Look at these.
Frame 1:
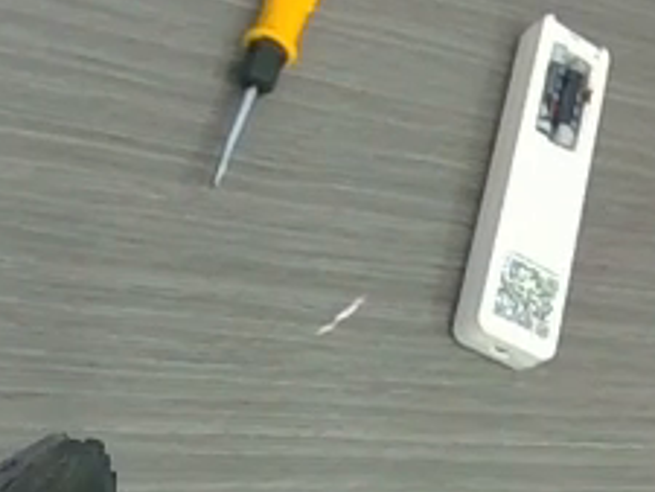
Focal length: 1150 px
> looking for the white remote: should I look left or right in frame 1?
right
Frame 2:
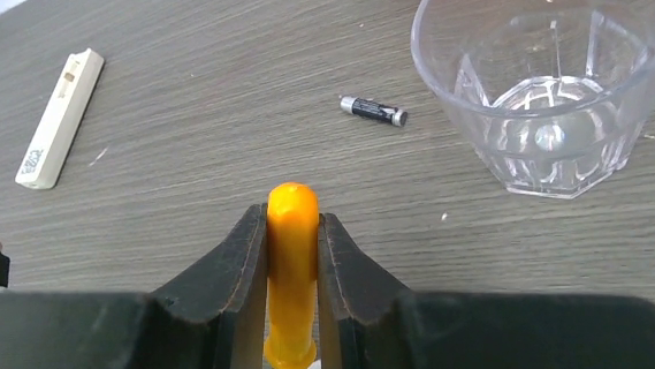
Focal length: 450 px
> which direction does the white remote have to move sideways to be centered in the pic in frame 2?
right
